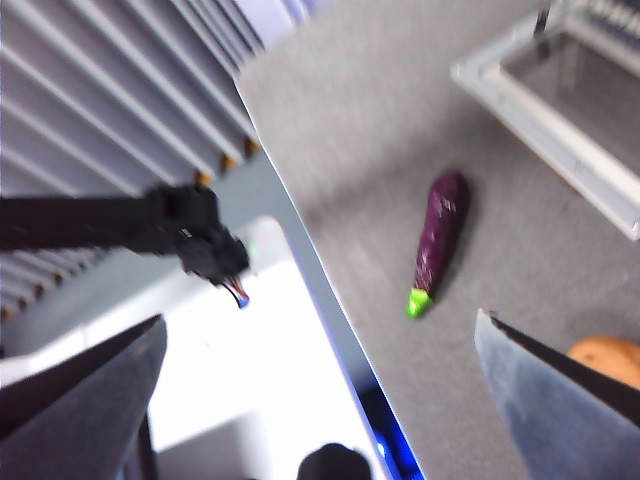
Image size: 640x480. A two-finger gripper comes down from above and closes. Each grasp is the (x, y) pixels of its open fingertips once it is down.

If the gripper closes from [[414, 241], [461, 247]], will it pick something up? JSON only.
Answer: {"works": true}

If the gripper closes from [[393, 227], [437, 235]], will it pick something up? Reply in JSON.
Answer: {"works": false, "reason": "finger_hits_object"}

